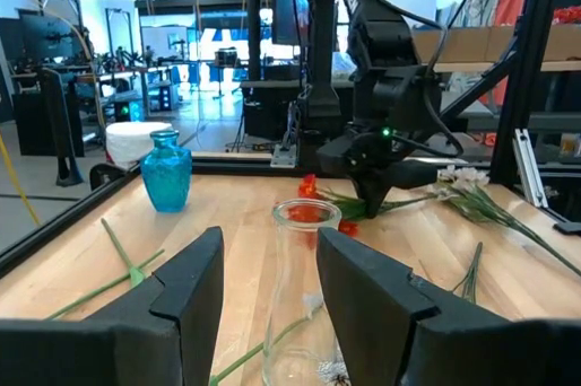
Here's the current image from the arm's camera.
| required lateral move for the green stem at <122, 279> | left |
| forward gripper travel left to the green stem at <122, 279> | 0.263 meters |
